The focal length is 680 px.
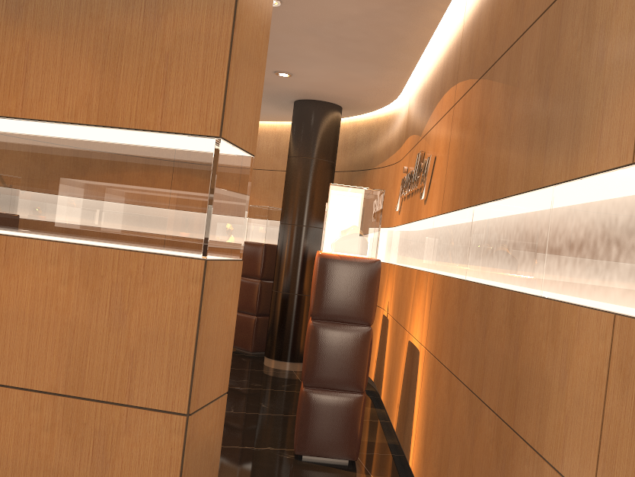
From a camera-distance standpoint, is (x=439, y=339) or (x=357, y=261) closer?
(x=439, y=339)

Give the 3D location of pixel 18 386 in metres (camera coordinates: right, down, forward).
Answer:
(-1.02, 0.51, 2.34)

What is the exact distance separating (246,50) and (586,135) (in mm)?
1181

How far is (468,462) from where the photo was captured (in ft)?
10.1

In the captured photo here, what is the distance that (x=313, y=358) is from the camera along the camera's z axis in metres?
4.82

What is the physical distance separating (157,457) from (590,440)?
1357 mm

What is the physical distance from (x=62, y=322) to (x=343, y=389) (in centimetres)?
285

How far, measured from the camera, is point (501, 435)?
264 cm

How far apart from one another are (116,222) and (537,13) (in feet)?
6.33

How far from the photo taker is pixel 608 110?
198 cm

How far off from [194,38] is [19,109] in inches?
26.2

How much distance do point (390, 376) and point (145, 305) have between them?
4.23 meters

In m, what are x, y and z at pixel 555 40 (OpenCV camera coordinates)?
(0.91, -0.76, 2.57)

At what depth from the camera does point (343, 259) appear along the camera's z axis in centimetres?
483

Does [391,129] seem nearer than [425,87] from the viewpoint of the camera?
No

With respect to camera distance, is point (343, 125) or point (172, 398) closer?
point (172, 398)

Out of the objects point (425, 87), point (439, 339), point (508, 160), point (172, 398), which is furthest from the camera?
point (425, 87)

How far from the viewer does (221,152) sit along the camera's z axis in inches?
88.9

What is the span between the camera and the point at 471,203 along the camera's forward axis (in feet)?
12.1

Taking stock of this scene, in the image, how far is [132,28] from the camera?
231cm

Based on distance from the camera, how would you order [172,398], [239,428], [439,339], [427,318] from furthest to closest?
[239,428] > [427,318] > [439,339] > [172,398]

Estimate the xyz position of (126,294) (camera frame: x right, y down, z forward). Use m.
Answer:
(-0.64, 0.19, 2.28)

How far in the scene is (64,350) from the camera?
231 cm
